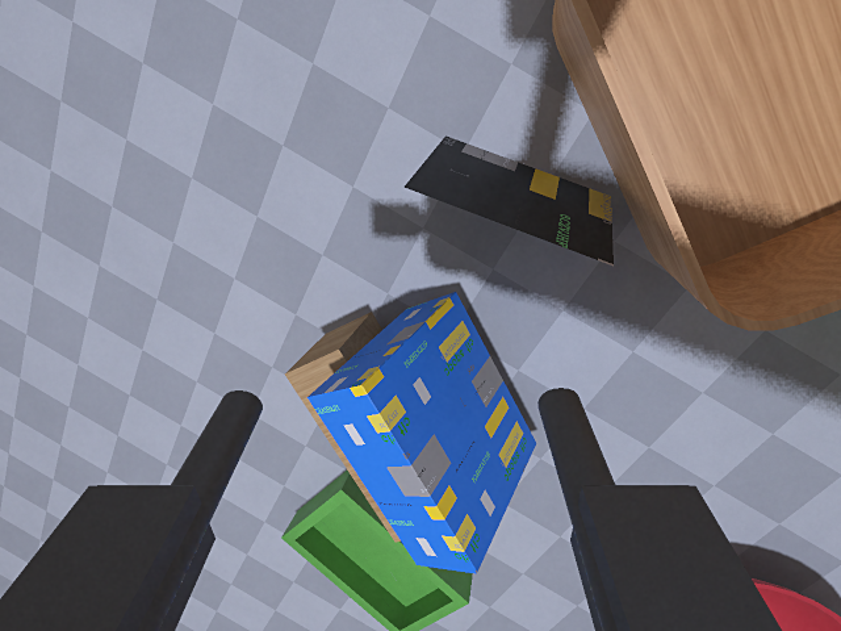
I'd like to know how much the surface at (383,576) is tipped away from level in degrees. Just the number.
1

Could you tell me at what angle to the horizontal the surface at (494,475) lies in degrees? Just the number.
70

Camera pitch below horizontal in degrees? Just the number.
66

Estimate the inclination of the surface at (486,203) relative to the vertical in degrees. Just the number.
18

